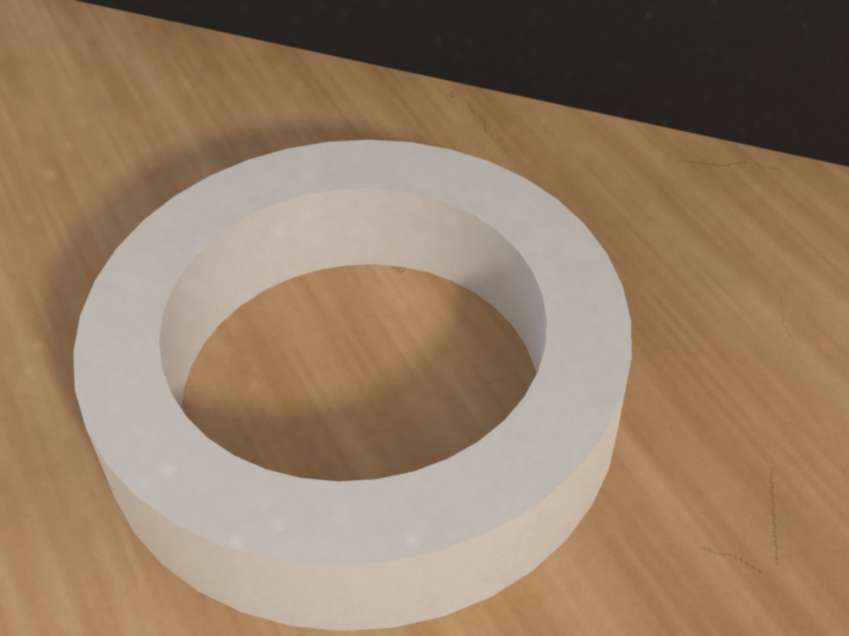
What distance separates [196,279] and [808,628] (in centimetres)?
13.8

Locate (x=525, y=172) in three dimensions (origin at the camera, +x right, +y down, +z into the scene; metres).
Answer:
(0.026, -0.037, 0.286)

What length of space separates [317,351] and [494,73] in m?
0.102

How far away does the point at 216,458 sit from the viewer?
0.201m

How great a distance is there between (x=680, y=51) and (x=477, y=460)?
0.433 ft

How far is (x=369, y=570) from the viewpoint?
188 mm

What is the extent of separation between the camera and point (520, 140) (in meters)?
0.294

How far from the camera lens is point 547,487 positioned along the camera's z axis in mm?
196

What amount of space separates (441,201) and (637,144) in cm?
7.3

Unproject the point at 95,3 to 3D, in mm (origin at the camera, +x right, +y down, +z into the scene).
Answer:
(-99, -94, 338)

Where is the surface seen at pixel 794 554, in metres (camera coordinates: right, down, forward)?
(0.070, 0.045, 0.213)

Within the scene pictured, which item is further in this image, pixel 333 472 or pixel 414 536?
pixel 333 472

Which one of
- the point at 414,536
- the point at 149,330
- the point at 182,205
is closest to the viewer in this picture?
the point at 414,536

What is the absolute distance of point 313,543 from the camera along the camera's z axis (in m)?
0.189

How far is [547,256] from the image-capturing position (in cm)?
23.2

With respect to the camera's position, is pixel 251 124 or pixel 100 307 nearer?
pixel 100 307

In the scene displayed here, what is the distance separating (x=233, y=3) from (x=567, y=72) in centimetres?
9.8

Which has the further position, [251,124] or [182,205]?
[251,124]

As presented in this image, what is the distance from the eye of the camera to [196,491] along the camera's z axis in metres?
0.196

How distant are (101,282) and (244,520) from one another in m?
0.066

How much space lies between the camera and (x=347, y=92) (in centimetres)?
30.8

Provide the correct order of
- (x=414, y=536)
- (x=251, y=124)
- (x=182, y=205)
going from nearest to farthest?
(x=414, y=536), (x=182, y=205), (x=251, y=124)

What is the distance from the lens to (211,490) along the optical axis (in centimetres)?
19.6
